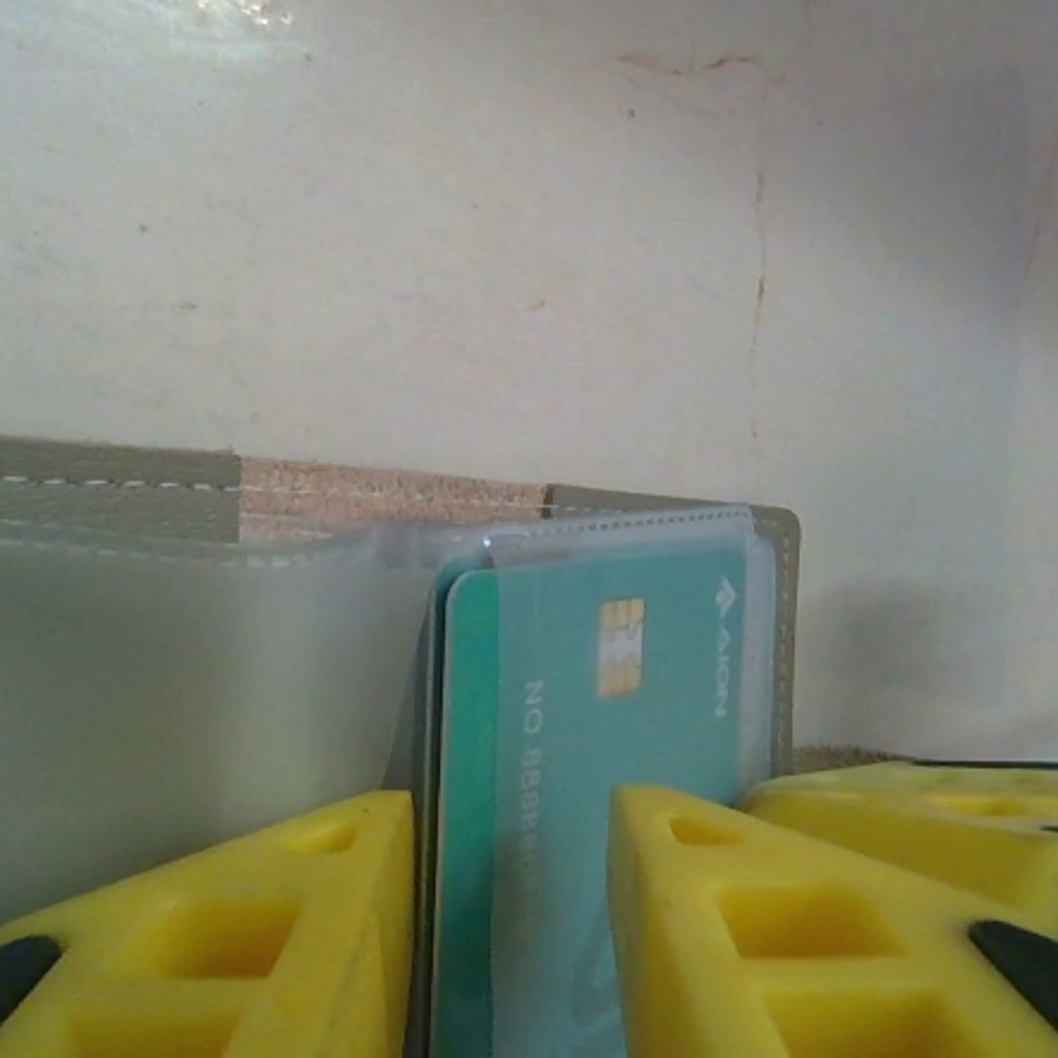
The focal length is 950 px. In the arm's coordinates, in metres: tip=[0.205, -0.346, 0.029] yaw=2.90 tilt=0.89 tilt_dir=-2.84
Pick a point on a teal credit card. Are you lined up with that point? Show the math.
Teal credit card: pixel (597, 664)
Spot straight below the gripper: (473, 818)
Offset right in the picture ≈ 0.023 m
Offset up in the picture ≈ 0.012 m
Picture right, in the arm's axes = (cos(yaw), sin(yaw)) = (cos(2.90), sin(2.90)) = (-0.971, 0.239)
Picture up, in the arm's axes = (-sin(yaw), cos(yaw)) = (-0.239, -0.971)
Move = offset right × picture right + offset up × picture up = 0.023 × (-0.971, 0.239) + 0.012 × (-0.239, -0.971) = (-0.025, -0.006) m
Goal = tip + move = (0.205, -0.346) + (-0.025, -0.006) = (0.180, -0.352) m
Length of the move = √((-0.025)² + (-0.006)²) = 0.026 m
Lined up (within 0.02 m)? 0.026 ≥ 0.02, so no
